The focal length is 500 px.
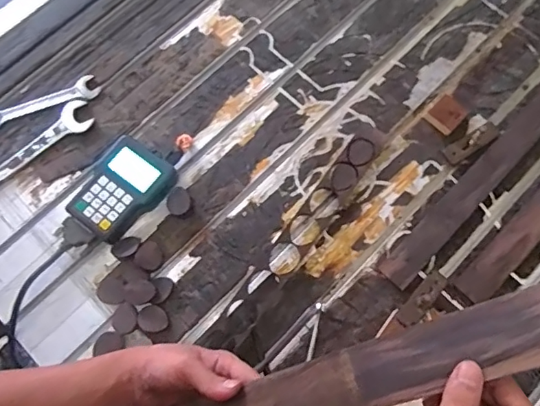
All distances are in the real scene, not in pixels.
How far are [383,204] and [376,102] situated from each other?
17.6 cm

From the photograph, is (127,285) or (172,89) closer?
(127,285)

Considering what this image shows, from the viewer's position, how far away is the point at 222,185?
0.788 m

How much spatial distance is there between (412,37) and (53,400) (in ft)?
2.483

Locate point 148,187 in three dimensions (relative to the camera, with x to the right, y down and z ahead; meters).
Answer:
(-0.181, -0.023, 0.759)

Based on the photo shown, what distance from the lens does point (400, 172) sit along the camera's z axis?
0.784 metres

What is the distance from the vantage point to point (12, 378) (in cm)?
45.2

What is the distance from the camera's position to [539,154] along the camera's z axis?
78.6 centimetres

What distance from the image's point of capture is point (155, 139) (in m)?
0.816

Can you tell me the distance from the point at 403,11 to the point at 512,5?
0.196 meters

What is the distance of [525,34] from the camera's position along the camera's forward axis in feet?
2.818

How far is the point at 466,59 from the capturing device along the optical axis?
84.6 centimetres

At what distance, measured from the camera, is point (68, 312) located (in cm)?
74.0

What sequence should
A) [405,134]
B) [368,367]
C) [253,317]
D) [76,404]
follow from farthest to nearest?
[405,134]
[253,317]
[76,404]
[368,367]

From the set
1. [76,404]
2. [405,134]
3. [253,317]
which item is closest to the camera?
[76,404]

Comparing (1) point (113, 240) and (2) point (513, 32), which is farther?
(2) point (513, 32)

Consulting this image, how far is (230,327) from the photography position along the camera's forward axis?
28.07 inches

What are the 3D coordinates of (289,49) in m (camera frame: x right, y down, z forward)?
(0.034, -0.260, 0.859)

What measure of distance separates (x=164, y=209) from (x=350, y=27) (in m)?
0.446

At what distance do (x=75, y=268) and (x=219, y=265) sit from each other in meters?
0.216

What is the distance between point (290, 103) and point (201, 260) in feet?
0.960

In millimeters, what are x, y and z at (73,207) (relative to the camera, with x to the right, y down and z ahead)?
(-290, 7, 753)

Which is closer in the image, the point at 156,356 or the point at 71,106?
the point at 156,356
